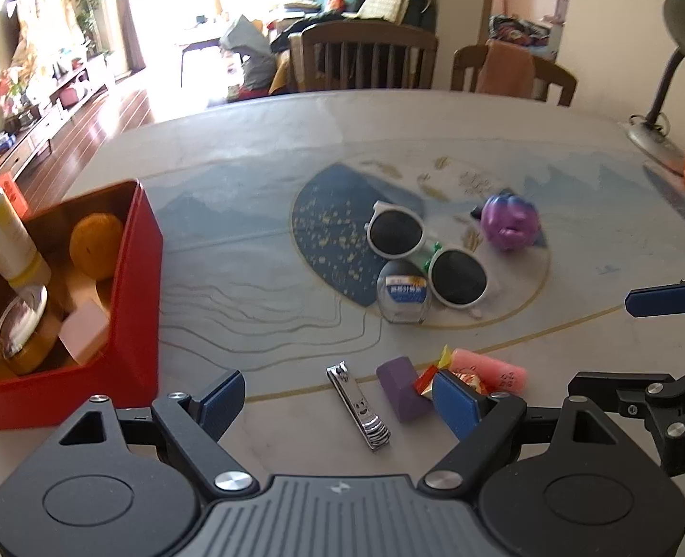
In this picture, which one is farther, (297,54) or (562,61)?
(297,54)

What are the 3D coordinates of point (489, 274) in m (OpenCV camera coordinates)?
(0.122, -0.004, 0.280)

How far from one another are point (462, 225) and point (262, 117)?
0.325m

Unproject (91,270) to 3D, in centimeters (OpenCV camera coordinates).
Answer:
(-20.0, -0.8, 23.5)

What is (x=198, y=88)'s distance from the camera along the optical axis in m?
2.758

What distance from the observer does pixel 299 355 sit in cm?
23.0

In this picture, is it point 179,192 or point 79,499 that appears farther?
point 179,192

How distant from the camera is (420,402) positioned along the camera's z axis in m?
0.200

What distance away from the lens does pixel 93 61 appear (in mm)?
2611

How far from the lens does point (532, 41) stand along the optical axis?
2581 millimetres

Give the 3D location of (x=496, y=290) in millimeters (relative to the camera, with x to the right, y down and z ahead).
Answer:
(124, 9, 270)

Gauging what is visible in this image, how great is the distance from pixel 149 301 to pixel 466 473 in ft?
0.791

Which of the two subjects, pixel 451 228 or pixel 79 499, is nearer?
pixel 79 499

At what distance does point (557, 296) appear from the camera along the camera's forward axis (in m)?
0.266

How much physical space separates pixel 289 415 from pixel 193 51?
3427 millimetres

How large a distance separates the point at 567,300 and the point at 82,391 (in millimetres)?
362

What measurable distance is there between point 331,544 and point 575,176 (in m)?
0.515

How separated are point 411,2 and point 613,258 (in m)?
1.982

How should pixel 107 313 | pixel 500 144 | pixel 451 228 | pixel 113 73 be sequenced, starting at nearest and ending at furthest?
pixel 107 313, pixel 451 228, pixel 500 144, pixel 113 73

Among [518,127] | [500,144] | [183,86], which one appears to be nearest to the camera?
[500,144]

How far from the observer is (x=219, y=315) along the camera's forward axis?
0.251 meters

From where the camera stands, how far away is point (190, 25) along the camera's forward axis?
301.8cm

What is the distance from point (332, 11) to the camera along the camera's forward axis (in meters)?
1.917
